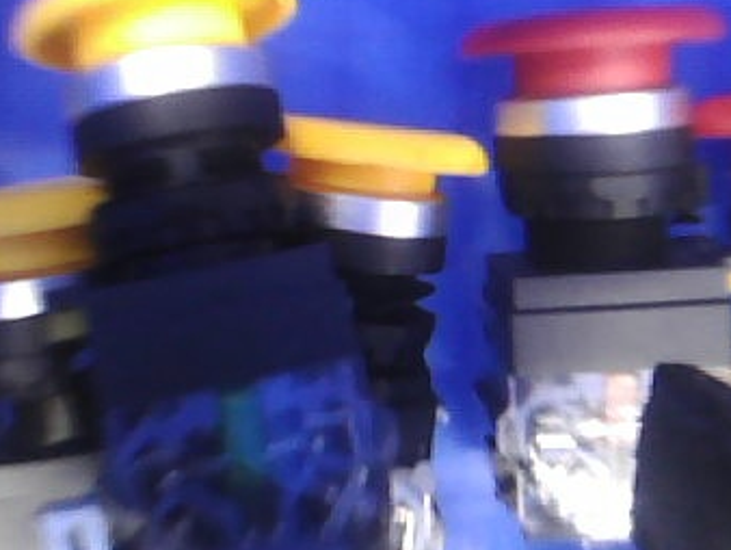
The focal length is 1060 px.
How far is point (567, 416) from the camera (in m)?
0.15
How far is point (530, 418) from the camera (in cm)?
15.5
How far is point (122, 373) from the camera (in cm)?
12.2
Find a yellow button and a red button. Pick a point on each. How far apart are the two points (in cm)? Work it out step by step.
Yellow button: pixel (104, 11), depth ≈ 13.3 cm
Red button: pixel (589, 50), depth ≈ 14.8 cm
Offset in the image plane ≈ 6.5 cm
Depth offset = 14.8 - 13.3 = 1.5 cm
Total distance = √(offset in the image plane² + depth offset²) = √(6.5² + 1.5²) = 6.7 cm
